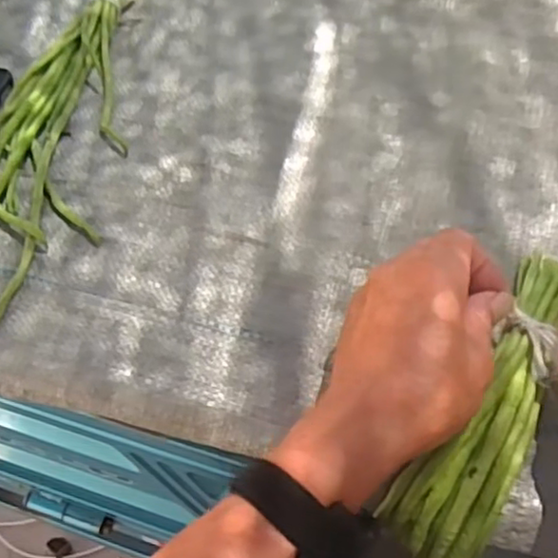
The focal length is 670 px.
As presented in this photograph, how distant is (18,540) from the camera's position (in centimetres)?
114.8

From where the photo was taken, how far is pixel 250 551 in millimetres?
277

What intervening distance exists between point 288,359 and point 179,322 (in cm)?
7.2

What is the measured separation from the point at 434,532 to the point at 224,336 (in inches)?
6.20

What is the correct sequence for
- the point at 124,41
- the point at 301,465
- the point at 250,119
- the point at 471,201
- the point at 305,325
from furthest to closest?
1. the point at 124,41
2. the point at 250,119
3. the point at 471,201
4. the point at 305,325
5. the point at 301,465

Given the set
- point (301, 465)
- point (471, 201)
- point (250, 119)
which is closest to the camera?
point (301, 465)

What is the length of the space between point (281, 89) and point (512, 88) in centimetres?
18.3

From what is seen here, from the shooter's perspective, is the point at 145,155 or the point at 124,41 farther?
the point at 124,41

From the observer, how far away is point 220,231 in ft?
1.50

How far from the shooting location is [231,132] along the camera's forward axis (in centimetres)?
51.8

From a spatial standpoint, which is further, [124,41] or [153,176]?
[124,41]

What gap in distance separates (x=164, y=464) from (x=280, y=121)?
0.28 metres

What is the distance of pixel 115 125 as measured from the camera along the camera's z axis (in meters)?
0.52

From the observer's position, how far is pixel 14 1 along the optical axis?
60.6 cm

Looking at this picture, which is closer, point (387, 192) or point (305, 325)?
point (305, 325)

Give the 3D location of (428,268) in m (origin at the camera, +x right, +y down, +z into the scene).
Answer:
(0.076, -0.005, 0.348)

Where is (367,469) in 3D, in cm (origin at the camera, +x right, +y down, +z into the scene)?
(3.9, 8.4, 29.8)

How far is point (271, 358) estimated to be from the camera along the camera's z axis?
1.297 ft

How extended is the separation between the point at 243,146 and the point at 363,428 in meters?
0.28

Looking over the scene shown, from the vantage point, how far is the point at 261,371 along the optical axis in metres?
0.39

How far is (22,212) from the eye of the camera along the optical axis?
45.7 centimetres

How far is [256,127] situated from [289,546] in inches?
13.14

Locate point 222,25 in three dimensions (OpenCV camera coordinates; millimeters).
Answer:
(-52, -231, 606)
